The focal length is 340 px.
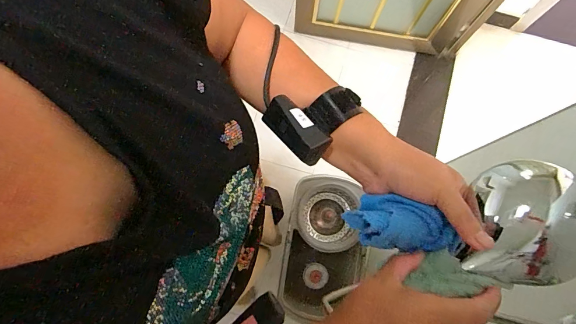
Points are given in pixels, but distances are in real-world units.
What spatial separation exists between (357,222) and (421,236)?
0.197 feet

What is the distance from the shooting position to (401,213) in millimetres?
316

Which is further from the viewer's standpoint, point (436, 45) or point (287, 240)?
point (436, 45)

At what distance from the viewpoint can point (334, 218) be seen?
1.21 m

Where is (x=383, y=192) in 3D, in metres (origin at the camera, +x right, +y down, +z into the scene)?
(0.090, 0.028, 0.321)

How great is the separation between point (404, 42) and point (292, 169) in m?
0.78

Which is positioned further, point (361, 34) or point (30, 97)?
point (361, 34)

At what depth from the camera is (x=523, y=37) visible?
164.3 centimetres

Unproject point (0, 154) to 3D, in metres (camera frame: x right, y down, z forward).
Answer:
(-0.114, -0.003, 0.135)

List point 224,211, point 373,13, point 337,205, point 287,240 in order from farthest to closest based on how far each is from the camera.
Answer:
point 373,13 → point 337,205 → point 287,240 → point 224,211

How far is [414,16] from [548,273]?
1.43 m

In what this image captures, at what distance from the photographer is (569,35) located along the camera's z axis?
1.77 metres

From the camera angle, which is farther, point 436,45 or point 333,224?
point 436,45

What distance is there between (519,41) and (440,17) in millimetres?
518

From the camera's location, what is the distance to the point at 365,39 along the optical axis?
153.8 centimetres

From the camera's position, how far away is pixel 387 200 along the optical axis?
12.58 inches

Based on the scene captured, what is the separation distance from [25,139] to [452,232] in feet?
1.01

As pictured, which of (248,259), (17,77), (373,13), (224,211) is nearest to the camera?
(17,77)

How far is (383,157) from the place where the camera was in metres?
0.31

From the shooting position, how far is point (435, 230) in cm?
30.7

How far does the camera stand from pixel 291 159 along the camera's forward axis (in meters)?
1.43

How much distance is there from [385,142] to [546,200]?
6.15 inches

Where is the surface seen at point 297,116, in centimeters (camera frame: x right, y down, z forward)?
(0.8, -4.1, 30.8)
